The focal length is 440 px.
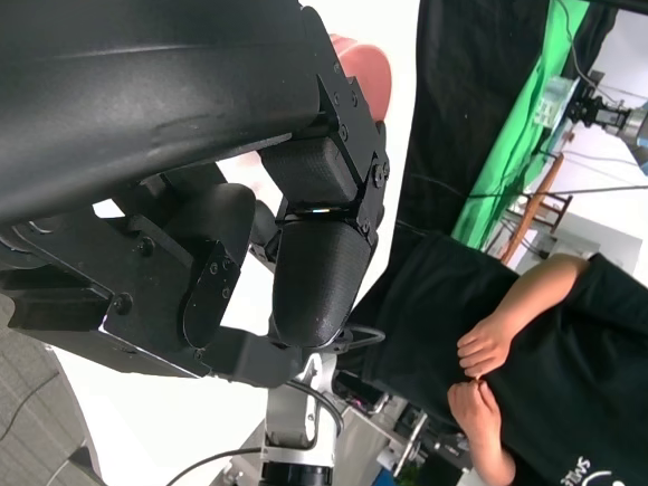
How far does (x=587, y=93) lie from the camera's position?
119.9cm

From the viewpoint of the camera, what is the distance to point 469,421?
831 millimetres

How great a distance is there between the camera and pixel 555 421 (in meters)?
0.790

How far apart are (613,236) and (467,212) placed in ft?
2.692

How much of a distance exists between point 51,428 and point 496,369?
3.659 ft

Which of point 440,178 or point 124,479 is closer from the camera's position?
point 124,479

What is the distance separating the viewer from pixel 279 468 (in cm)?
36.6

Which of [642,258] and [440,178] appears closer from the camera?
[440,178]

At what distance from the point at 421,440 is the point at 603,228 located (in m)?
2.098

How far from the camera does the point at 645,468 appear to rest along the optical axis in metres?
0.719

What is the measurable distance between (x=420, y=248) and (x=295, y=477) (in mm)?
710

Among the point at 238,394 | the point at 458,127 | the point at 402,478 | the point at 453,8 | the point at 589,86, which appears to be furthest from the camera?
the point at 402,478

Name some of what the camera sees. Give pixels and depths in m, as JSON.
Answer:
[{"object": "person", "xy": [523, 358], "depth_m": 0.829}, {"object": "green screen", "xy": [512, 134], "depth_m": 0.924}]

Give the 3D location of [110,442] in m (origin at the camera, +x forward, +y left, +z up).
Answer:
(0.411, 0.198, -0.185)

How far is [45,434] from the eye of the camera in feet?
3.779

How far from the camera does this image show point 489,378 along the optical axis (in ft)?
2.810

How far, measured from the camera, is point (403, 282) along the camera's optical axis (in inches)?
38.82

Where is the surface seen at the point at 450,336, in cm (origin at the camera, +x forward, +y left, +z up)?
(91.7, -26.2, -19.4)
